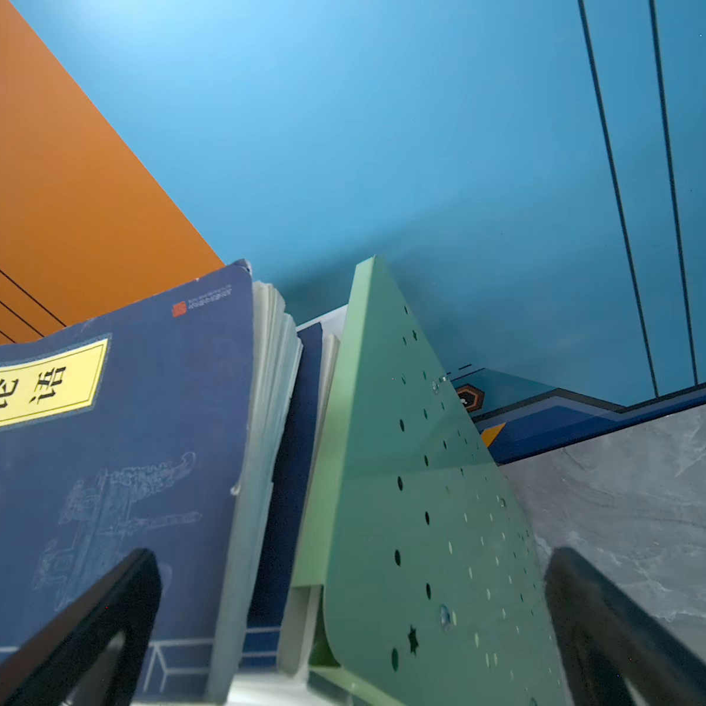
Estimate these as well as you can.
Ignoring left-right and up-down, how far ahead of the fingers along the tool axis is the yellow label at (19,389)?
I'd say 10.0 cm.
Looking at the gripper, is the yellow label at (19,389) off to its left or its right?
My answer: left.
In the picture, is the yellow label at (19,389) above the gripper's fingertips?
Yes.
